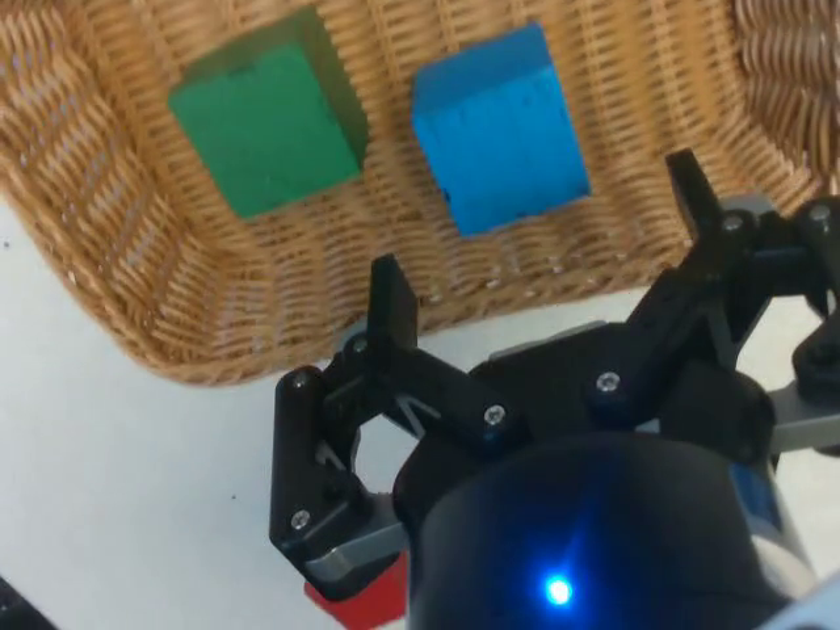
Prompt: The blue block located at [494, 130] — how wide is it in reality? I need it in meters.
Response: 0.049 m

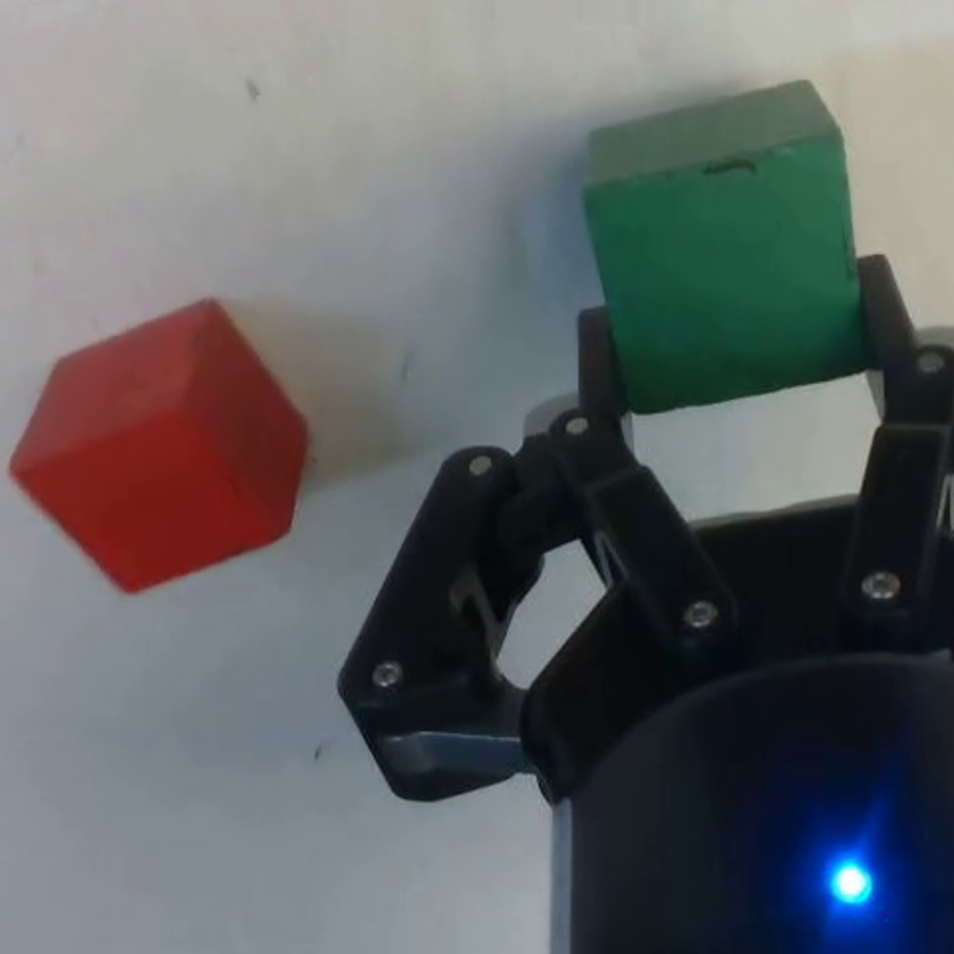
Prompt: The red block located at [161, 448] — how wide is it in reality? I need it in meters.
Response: 0.070 m

